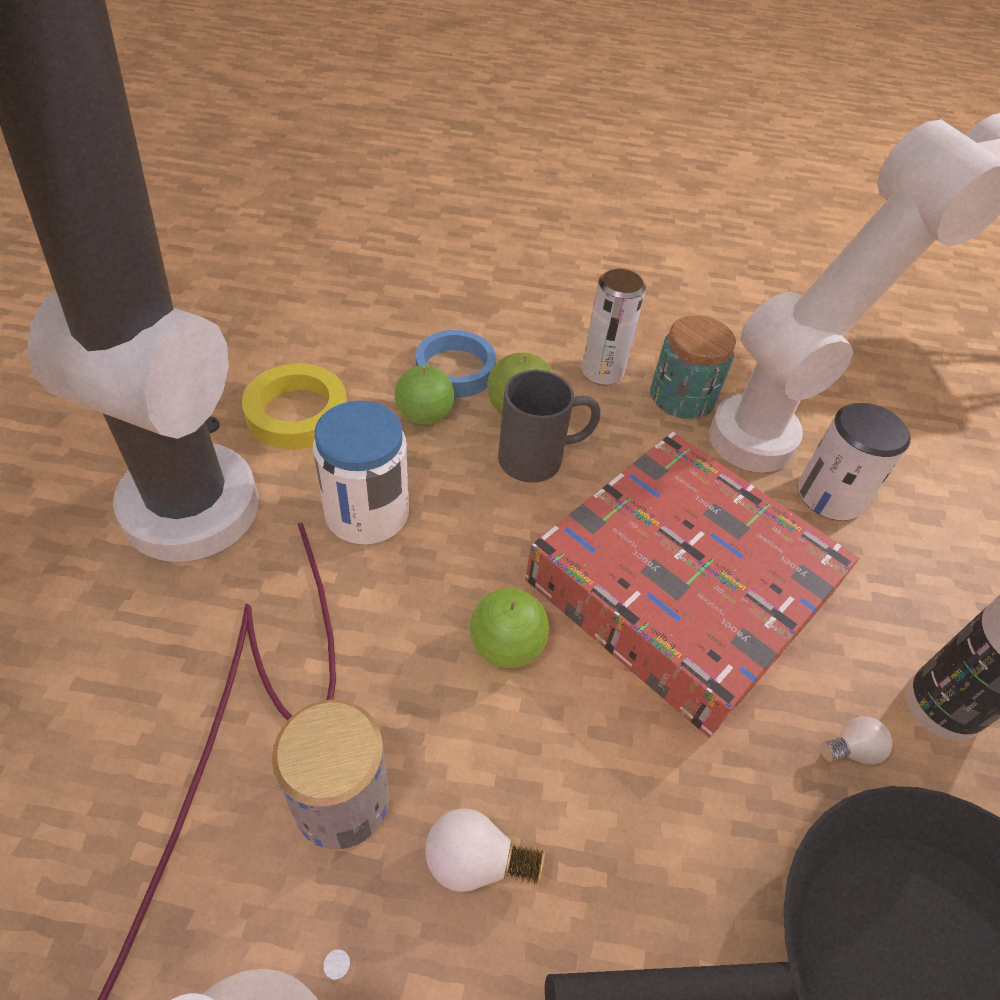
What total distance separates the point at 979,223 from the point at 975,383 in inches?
14.85

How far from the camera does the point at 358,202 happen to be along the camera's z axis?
115.6 cm

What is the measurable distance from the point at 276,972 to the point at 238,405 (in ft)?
2.072

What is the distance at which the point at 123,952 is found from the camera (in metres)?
0.527

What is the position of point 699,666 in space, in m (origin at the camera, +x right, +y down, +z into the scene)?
(0.165, 0.138, 0.634)

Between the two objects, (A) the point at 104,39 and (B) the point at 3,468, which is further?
(B) the point at 3,468

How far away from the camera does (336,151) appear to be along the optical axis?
4.096 ft

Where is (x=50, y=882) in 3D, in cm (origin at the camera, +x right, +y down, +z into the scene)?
(-32.6, 27.7, 55.5)

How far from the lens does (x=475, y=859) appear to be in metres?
0.537

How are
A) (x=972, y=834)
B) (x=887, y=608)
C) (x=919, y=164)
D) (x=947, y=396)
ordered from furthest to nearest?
(x=947, y=396), (x=887, y=608), (x=919, y=164), (x=972, y=834)

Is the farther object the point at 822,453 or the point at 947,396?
the point at 947,396

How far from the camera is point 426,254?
108.3 cm

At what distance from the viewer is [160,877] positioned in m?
0.559

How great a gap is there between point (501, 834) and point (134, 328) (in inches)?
18.07

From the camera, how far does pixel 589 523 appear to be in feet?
2.367

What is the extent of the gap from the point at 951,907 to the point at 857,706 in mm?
164

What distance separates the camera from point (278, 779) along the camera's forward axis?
50.8cm
